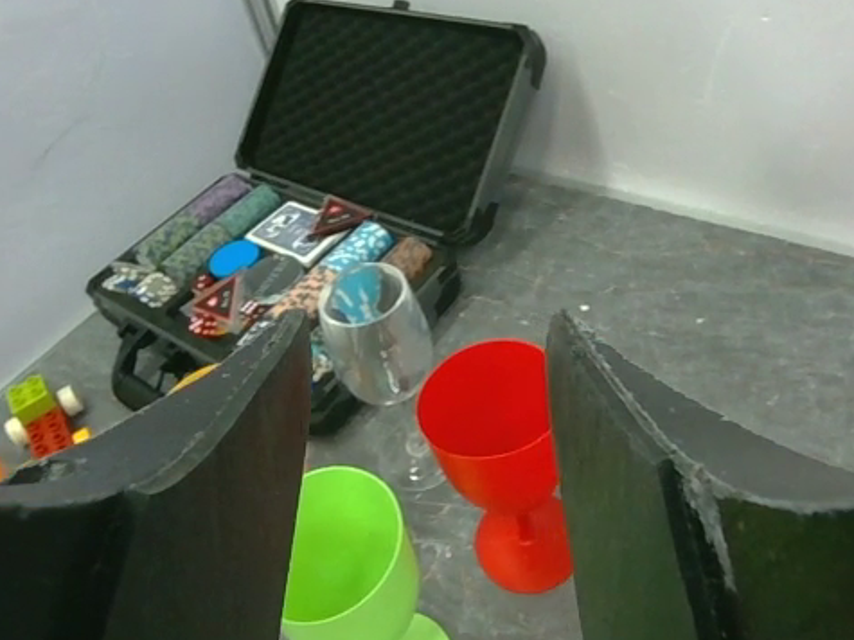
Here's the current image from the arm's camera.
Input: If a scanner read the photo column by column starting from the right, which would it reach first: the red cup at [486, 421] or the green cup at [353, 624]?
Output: the red cup
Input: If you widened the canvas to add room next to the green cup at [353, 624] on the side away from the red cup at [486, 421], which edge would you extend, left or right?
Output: left
